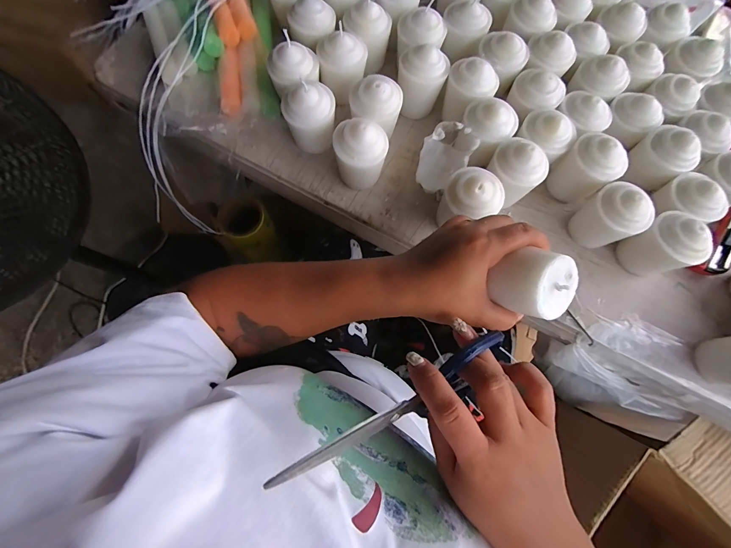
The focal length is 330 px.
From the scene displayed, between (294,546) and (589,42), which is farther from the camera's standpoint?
(589,42)

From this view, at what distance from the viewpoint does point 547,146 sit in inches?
13.81

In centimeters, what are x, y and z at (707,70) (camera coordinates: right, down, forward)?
(41.8, -25.0, 39.8)

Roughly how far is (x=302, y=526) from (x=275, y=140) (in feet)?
1.25

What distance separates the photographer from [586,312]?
1.180 feet

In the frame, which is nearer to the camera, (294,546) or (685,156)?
(294,546)

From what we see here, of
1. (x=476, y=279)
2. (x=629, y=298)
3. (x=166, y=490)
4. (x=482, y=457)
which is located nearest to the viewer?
(x=166, y=490)

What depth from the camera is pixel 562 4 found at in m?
0.40

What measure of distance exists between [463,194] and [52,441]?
328 millimetres

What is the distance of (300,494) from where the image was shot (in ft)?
0.58

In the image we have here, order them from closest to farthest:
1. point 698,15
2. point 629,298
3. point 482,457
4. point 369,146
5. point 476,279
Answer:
point 482,457 < point 476,279 < point 369,146 < point 629,298 < point 698,15

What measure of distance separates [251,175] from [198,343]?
0.744ft

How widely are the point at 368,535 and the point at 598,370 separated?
0.33 m

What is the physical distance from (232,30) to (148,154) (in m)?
0.20

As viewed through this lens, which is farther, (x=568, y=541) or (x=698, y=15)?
(x=698, y=15)

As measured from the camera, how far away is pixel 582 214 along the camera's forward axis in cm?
36.3

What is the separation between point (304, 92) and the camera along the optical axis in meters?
0.33

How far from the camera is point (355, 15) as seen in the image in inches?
15.10

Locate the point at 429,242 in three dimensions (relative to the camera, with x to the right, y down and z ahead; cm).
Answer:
(5.3, -2.6, 26.8)

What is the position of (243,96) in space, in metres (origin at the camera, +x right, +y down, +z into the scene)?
(-0.148, -0.215, 0.394)

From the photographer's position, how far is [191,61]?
397mm

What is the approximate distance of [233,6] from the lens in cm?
40.2

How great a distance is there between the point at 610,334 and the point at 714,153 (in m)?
0.23
